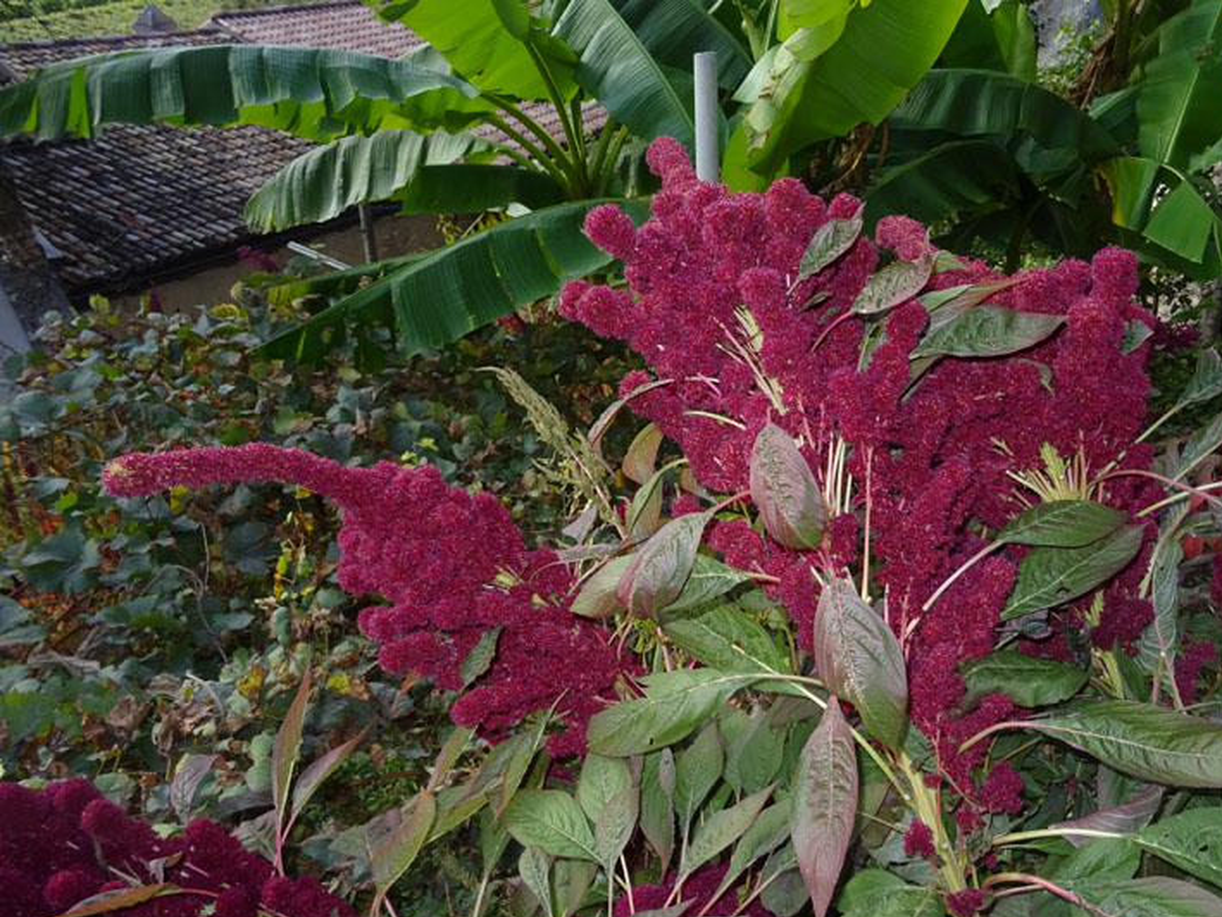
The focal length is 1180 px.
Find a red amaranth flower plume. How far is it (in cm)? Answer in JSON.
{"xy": [431, 581], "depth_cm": 86.3}
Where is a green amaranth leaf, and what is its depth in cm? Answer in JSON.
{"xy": [1162, 745], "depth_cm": 75.8}
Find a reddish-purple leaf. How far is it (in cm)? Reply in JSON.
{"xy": [824, 807], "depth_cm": 72.3}
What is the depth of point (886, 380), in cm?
78.3
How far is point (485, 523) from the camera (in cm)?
88.1
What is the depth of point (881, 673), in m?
0.701
